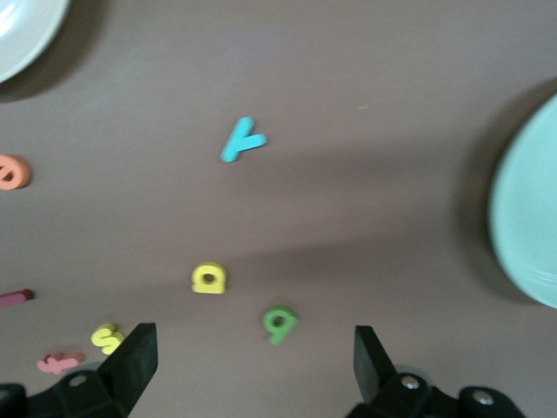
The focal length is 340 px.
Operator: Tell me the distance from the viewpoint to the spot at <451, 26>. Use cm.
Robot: 23.9
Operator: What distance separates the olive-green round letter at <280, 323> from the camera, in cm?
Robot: 29.3
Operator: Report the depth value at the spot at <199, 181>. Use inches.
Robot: 10.2
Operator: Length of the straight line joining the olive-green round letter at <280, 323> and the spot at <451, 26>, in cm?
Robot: 26.6
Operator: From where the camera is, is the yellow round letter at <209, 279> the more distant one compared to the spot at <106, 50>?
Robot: yep
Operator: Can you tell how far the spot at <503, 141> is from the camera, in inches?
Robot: 10.3
